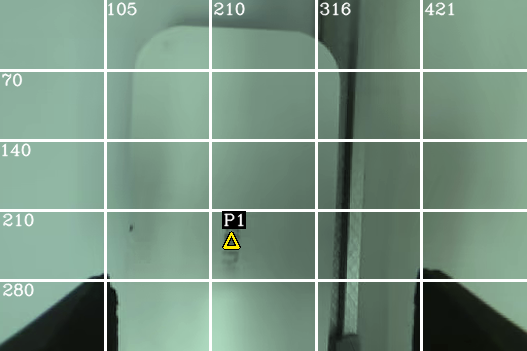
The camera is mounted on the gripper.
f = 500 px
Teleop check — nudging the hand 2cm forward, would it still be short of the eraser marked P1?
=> yep
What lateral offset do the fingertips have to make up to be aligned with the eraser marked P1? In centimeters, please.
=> left: 0.9cm
